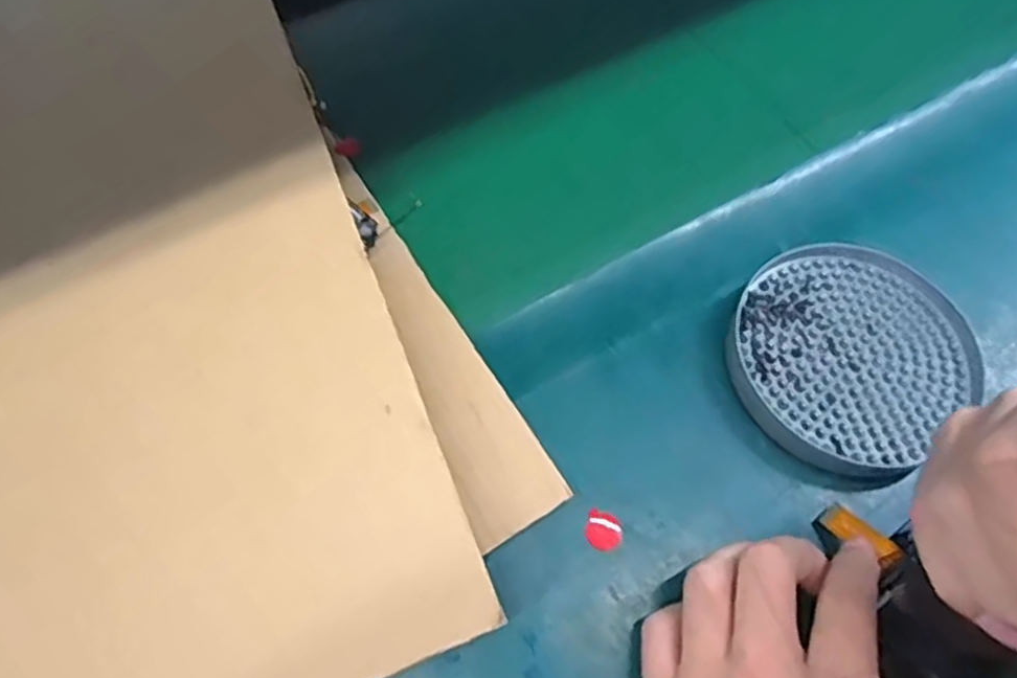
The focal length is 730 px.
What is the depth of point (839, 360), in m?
0.358
